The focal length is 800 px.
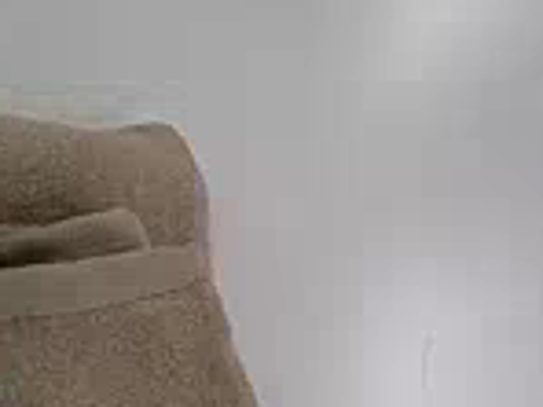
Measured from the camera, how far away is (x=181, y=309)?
1.023ft

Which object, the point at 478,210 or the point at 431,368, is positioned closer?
the point at 431,368

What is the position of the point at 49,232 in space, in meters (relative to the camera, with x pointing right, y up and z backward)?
(-0.081, -0.011, -0.292)

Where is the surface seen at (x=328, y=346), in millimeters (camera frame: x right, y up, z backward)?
(27, -69, -379)

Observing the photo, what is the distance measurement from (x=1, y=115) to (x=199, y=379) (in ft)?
0.436

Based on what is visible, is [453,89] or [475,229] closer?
[475,229]

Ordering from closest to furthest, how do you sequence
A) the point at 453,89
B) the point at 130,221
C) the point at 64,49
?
the point at 130,221 < the point at 64,49 < the point at 453,89

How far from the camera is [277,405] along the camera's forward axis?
346mm

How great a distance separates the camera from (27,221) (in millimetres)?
305

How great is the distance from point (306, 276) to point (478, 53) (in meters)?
0.307

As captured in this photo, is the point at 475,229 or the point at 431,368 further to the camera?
the point at 475,229

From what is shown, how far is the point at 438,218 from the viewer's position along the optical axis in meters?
0.481

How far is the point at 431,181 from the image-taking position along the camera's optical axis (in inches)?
19.55

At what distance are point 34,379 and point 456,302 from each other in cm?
25.7

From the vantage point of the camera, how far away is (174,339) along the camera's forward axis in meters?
0.304

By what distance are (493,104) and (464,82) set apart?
0.029 m

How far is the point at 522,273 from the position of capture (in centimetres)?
49.8

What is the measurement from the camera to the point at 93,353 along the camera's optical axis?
0.933 feet

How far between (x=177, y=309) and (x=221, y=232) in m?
0.077

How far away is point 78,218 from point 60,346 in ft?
0.173

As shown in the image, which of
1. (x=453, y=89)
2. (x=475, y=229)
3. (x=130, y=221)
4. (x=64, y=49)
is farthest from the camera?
(x=453, y=89)

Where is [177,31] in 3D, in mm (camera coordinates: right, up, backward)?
(-52, 95, -442)

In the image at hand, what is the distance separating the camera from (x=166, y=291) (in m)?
0.312
